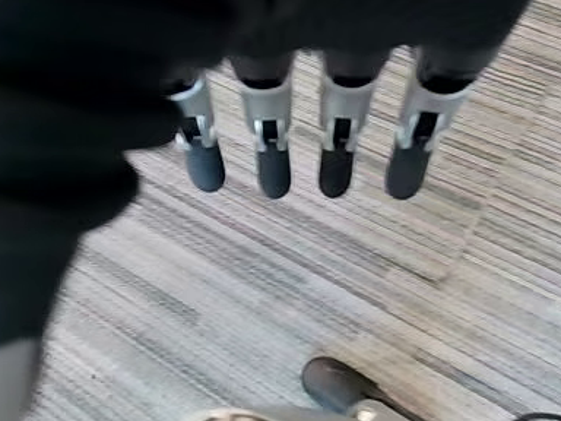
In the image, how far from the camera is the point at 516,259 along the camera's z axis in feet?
1.861

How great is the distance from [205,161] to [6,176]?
0.146m

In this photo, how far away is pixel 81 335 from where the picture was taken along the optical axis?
63.7 centimetres

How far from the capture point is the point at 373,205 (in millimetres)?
623

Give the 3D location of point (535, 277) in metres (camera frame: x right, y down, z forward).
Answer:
(0.308, 0.081, 0.556)

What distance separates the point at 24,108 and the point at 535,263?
0.610 m

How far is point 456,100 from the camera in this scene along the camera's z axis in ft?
0.445

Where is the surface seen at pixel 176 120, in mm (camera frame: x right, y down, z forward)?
(-18, -15, 83)

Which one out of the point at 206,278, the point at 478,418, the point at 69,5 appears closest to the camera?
the point at 69,5

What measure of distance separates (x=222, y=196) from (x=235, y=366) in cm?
24.0

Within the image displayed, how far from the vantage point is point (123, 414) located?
1.949ft

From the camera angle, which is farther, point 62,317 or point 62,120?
point 62,317

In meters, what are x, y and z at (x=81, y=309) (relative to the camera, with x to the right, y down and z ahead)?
(-0.286, 0.142, 0.649)

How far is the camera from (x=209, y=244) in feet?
2.120

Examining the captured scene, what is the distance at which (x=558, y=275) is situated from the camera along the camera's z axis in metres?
0.552

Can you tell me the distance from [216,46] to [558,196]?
0.618 m

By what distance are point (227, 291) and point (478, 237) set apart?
0.334 metres

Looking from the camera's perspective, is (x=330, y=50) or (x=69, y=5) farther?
(x=330, y=50)

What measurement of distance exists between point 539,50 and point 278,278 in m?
0.462

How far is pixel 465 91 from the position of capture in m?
0.133

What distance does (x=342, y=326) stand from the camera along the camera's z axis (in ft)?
1.903

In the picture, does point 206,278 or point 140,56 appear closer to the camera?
point 140,56

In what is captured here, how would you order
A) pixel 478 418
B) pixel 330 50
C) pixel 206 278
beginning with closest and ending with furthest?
pixel 330 50 < pixel 478 418 < pixel 206 278
